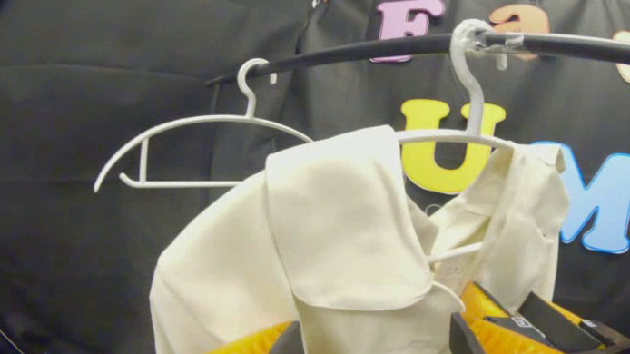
Input: What depth would a depth sensor at the camera report for point (585,188)? In cm, please. Roughly is fine.
Output: 49 cm
Input: what is distance of point (242,51) to the camera
In cm, please. Roughly is fine.
Output: 103 cm
Input: Pick the nearer of point (586,76) and point (542,47).
Output: point (542,47)
